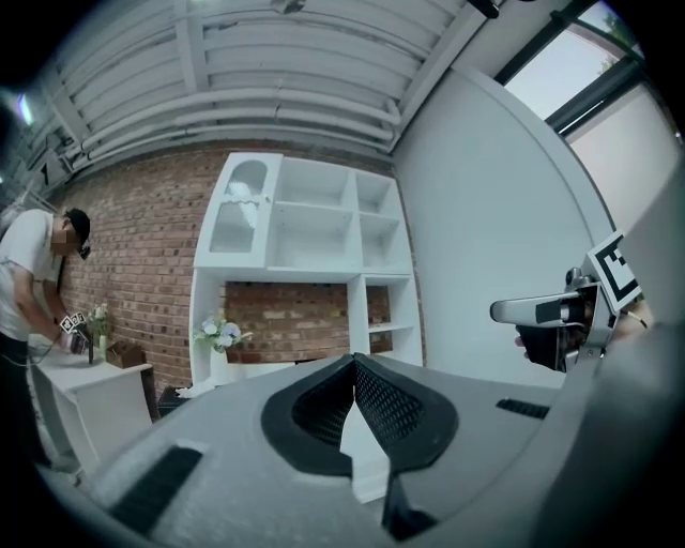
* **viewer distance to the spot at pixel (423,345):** 104.2 centimetres
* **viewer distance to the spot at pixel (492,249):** 63.8 centimetres
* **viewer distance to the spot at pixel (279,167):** 68.7 centimetres
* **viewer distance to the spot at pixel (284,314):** 83.4 centimetres
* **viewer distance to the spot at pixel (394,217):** 83.6 centimetres
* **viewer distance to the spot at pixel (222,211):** 56.8 centimetres
